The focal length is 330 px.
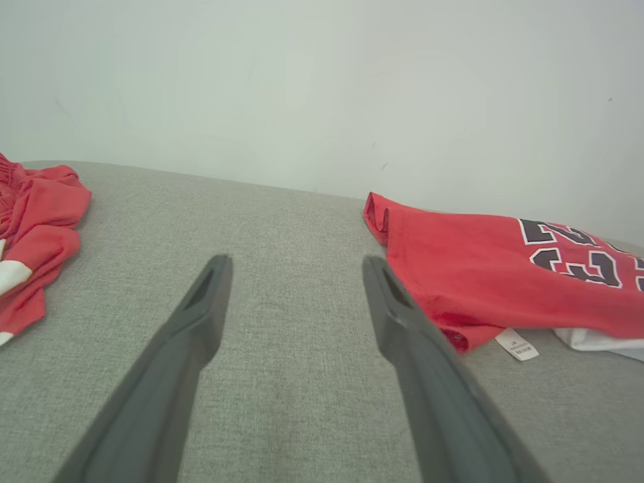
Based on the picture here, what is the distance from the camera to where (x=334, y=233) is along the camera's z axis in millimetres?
346

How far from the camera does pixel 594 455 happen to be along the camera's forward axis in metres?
0.20

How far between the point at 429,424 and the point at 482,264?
0.26 m

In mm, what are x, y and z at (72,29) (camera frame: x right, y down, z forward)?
(-384, -329, 449)

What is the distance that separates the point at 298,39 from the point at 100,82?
1.089 feet

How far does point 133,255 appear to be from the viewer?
24.7 centimetres

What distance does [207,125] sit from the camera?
1.813 feet

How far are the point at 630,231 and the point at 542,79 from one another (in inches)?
18.71

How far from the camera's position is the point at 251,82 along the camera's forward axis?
531mm

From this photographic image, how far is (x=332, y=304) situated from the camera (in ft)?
0.82

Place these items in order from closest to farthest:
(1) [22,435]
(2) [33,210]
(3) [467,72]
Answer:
(1) [22,435] → (2) [33,210] → (3) [467,72]

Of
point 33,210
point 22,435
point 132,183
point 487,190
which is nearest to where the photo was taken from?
point 22,435

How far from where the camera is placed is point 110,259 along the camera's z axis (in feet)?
0.78

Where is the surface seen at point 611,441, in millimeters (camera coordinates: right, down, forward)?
(190, 132, 215)

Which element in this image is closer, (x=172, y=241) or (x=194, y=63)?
(x=172, y=241)

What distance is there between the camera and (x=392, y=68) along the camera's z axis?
557 mm

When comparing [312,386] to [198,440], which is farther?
[312,386]

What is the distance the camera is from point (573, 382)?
24.7 centimetres

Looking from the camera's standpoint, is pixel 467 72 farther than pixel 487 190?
No

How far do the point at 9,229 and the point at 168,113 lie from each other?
385 mm

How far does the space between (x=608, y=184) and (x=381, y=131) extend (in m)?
0.53

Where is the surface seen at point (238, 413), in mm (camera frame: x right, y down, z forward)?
(-46, 95, 169)

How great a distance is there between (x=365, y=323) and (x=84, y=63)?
58.8cm
